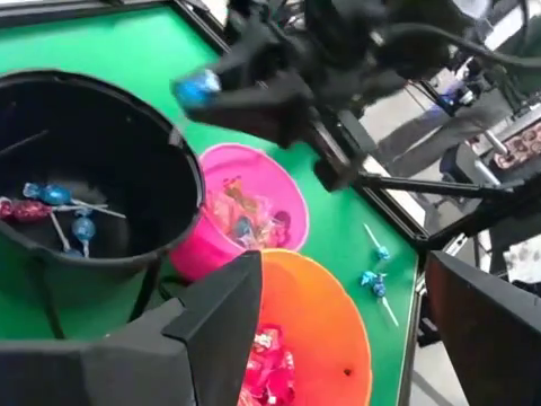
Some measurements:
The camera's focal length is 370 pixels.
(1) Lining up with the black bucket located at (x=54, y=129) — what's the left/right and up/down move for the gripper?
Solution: Left by 9.9 in; up by 0.3 in.
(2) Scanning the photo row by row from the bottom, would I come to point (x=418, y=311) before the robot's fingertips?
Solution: Yes.
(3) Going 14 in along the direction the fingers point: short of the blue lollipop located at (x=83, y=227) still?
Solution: No.
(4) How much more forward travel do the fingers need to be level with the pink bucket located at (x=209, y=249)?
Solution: Roughly 9.0 in.
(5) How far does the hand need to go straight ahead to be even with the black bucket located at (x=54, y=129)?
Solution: Roughly 9.4 in.
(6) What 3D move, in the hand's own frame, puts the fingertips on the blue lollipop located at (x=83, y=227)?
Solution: Left by 9.6 in; down by 3.5 in; forward by 9.4 in.
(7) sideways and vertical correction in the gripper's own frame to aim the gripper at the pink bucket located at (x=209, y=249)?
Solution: Left by 4.6 in; down by 4.3 in.
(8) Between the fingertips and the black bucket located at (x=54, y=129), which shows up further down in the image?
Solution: The fingertips.
